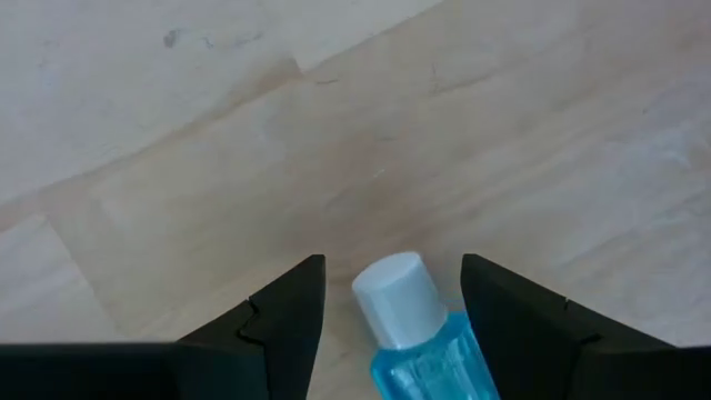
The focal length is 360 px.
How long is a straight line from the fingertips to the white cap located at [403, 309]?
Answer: 1.3 cm
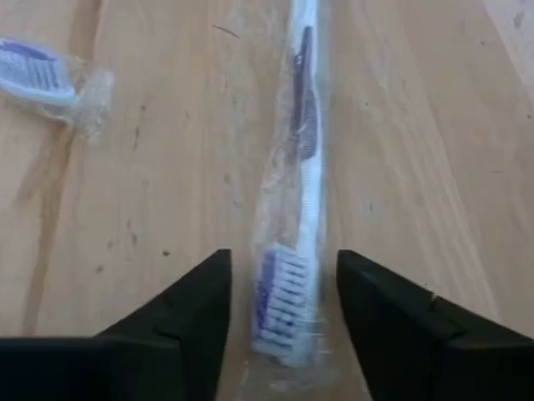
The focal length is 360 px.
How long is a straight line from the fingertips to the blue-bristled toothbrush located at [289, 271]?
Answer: 0.5 cm
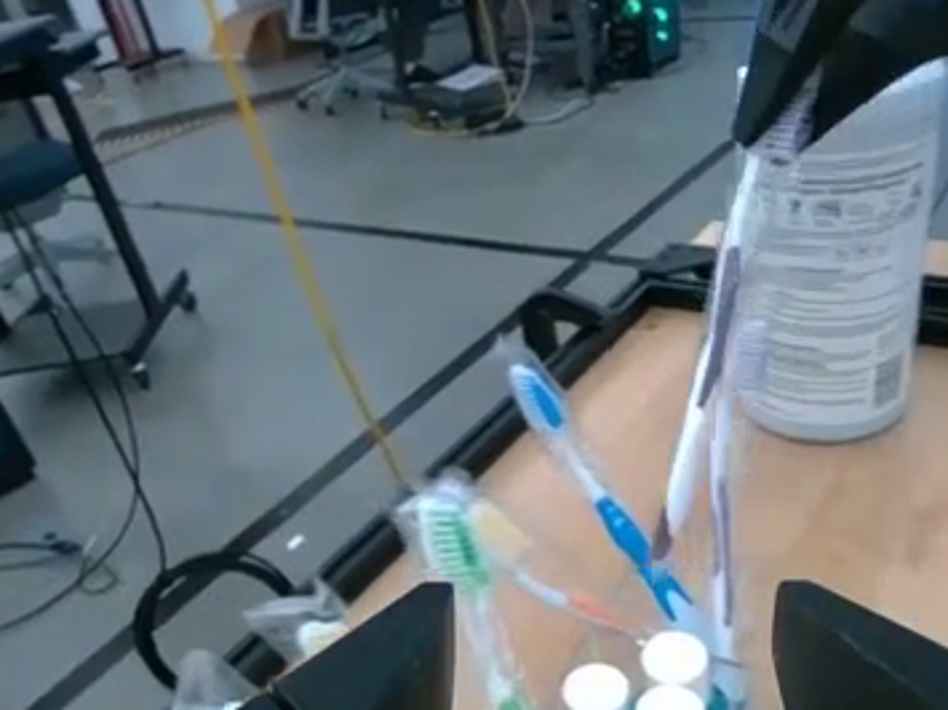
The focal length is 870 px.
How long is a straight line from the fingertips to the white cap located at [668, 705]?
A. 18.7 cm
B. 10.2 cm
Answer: A
